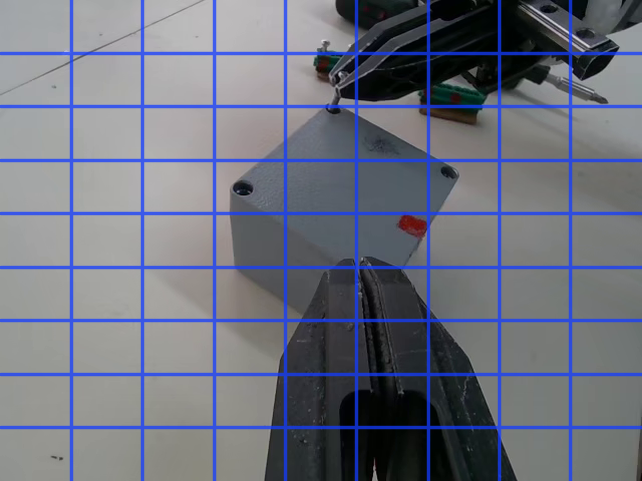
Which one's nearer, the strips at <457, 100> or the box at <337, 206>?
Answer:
The box
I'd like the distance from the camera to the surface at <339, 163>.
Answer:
7 in
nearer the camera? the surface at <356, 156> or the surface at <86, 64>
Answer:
The surface at <356, 156>
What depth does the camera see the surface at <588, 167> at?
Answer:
11 in
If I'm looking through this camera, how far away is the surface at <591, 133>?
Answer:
12 in
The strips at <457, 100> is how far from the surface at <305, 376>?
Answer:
11 in
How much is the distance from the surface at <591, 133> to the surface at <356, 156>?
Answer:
10 in
